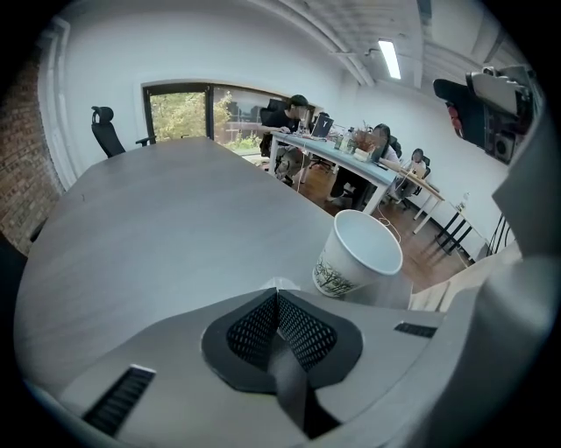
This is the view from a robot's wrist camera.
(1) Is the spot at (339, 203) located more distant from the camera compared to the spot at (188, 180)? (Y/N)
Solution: Y.
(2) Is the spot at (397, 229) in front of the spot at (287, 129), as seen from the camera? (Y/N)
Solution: N.
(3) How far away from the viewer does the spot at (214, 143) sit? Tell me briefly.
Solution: Seen from the camera, the spot at (214, 143) lies at a depth of 2 ft.
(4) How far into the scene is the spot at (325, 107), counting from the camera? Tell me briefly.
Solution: The z-distance from the camera to the spot at (325, 107) is 8 ft.
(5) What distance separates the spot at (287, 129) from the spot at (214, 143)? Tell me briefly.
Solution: The estimated distance from the spot at (214, 143) to the spot at (287, 129) is 3 ft.
